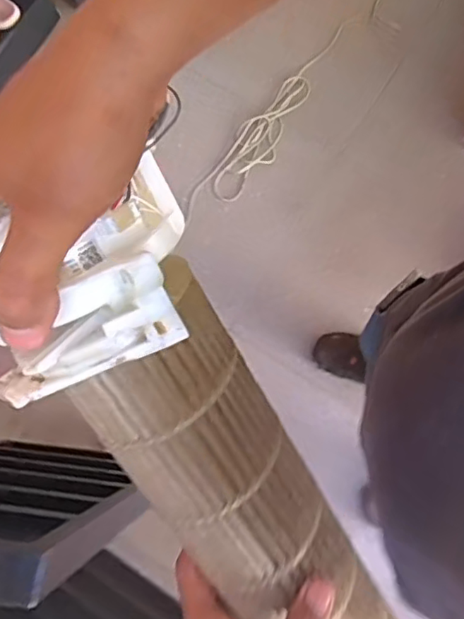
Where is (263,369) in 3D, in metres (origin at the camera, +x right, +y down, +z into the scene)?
(0.088, 0.137, 1.465)

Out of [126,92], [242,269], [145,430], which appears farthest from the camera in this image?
[242,269]

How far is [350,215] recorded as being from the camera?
4.938 feet

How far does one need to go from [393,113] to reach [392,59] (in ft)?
0.595

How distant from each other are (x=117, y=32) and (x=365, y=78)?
4.835 feet

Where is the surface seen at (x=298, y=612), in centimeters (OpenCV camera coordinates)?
(4.4, 17.7, 37.8)

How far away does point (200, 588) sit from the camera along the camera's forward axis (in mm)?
426

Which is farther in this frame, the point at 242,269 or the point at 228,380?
the point at 242,269

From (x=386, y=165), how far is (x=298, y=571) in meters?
1.286

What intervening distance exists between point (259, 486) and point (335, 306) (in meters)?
1.171

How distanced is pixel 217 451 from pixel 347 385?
1.162m

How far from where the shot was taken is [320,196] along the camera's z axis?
59.51 inches

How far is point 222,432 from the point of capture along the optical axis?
12.91 inches

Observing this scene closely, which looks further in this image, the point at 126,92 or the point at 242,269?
the point at 242,269

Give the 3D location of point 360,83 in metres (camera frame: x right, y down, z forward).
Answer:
(0.375, -0.657, 1.507)

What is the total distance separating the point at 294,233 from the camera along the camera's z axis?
1.517m

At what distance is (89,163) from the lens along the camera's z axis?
0.229m

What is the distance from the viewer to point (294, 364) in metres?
1.468

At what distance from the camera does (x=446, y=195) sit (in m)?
1.454

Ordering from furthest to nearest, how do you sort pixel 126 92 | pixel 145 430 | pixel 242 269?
pixel 242 269 → pixel 145 430 → pixel 126 92

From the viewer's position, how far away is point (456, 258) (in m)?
1.452

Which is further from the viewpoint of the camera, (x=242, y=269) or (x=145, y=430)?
(x=242, y=269)

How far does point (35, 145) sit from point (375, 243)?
1.368 metres
